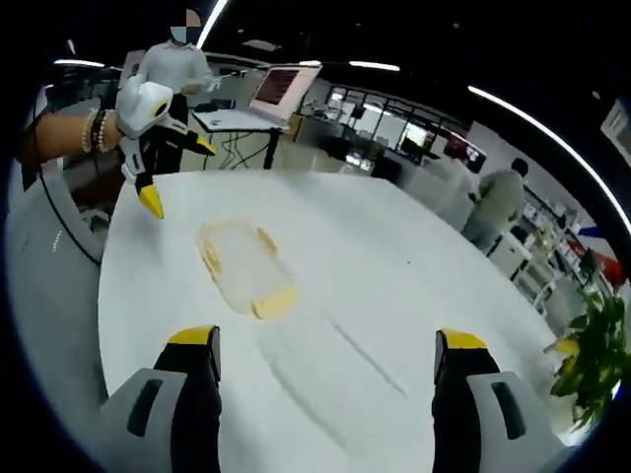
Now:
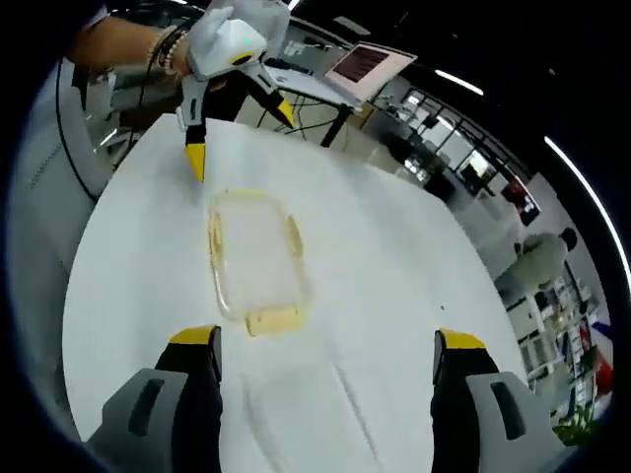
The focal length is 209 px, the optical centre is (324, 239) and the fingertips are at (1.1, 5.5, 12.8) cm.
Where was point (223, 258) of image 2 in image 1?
[220, 271]
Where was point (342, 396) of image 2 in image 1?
[349, 347]
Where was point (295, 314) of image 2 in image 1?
[288, 298]
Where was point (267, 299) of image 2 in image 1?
[262, 292]
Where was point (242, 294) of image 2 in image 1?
[241, 293]
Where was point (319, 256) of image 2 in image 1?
[292, 252]
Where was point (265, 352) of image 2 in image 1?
[274, 328]
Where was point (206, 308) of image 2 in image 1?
[217, 308]
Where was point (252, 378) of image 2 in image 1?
[270, 349]
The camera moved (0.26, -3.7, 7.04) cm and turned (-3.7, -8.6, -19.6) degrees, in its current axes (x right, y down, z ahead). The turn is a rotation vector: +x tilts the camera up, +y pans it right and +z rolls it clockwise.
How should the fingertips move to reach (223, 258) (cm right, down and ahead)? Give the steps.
Same point in image 1: (220, 271)
Lens distortion: too large to triangulate
Depth ≈ 21.6 cm
Right of the camera ≈ -11.4 cm
Down from the camera ≈ 2.1 cm
From the fingertips = (right, down, depth) - fingertips = (-11.4, 2.1, 21.6) - (1.1, 5.5, 12.8) = (-12.5, -3.4, 8.8) cm
Is that point where the fingertips would close? no
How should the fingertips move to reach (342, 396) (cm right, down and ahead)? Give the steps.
Same point in image 1: (349, 347)
Lens distortion: too large to triangulate
Depth ≈ 17.8 cm
Right of the camera ≈ 2.0 cm
Down from the camera ≈ 16.9 cm
From the fingertips = (right, down, depth) - fingertips = (2.0, 16.9, 17.8) - (1.1, 5.5, 12.8) = (0.9, 11.4, 5.0) cm
Is that point where the fingertips would close? no
